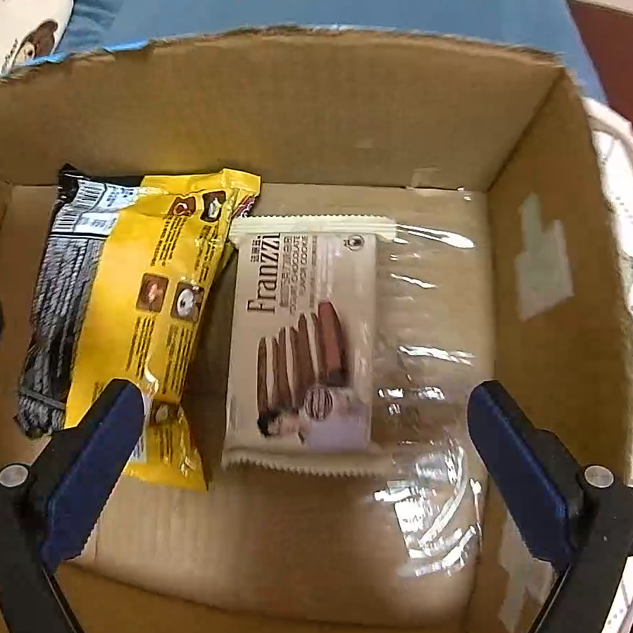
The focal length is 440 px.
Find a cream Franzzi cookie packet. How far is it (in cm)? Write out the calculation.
Pixel: (305, 305)
Edge pixels: (305, 472), (313, 216)
Size in the image = √((313 - 305)² + (472 - 216)²) = 256 px
Real size ≈ 11.0 cm
Depth = focal length × real size / size in the image = 440 × 11.0 / 256 = 18.9 cm
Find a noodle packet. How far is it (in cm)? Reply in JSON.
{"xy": [132, 260], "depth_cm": 19.2}
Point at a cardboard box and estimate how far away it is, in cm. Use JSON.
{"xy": [258, 588], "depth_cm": 16.8}
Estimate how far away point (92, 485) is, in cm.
7.3
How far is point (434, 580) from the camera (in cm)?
16.1
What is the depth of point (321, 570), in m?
0.169
